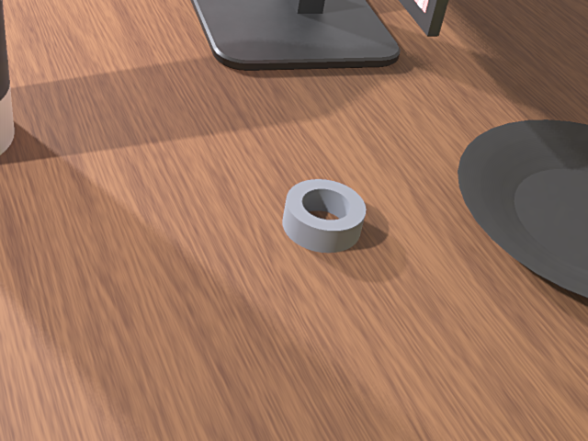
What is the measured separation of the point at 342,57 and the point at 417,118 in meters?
0.092

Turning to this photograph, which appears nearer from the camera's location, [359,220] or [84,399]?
[84,399]

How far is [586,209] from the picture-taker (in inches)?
23.85

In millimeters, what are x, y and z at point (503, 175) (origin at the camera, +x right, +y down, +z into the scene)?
(154, -34, 615)

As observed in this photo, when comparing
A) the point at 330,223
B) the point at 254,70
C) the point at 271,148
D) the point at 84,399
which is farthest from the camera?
the point at 254,70

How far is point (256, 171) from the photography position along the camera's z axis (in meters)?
0.592

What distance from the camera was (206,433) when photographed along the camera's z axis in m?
0.420

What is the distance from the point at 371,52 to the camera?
0.729 m

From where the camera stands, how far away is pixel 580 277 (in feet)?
1.758

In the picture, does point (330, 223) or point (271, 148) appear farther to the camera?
point (271, 148)

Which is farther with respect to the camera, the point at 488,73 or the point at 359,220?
the point at 488,73

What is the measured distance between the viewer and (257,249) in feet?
1.737

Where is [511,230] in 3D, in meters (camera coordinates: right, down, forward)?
(0.147, 0.007, 0.563)

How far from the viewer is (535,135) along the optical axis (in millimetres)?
653

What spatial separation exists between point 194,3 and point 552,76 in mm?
334

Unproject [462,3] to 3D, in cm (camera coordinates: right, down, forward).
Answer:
(17.4, -22.4, 86.0)

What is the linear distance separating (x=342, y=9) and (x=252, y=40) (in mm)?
117

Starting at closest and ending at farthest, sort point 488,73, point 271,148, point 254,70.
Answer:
point 271,148
point 254,70
point 488,73

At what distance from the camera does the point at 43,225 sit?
51.9 centimetres

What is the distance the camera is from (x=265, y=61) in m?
0.694

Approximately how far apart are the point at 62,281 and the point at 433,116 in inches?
13.35

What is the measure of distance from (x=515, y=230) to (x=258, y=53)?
26.8 cm

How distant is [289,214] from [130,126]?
0.510ft
